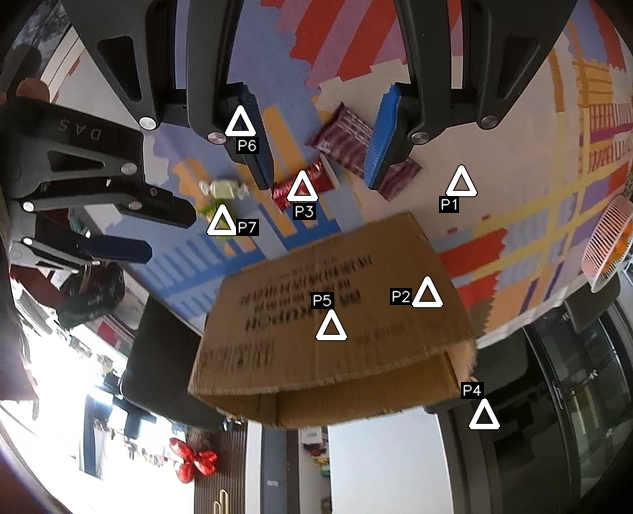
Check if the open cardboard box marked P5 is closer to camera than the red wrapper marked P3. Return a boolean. True
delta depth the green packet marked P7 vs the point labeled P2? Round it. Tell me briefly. By about 7 centimeters.
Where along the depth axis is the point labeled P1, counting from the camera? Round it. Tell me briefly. 21 centimeters.
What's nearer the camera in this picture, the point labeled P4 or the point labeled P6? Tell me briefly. Pretty sure it's the point labeled P6.
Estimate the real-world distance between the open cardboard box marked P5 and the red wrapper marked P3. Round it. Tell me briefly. approx 11 centimeters
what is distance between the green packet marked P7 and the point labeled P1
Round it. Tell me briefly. The distance is about 24 centimeters.
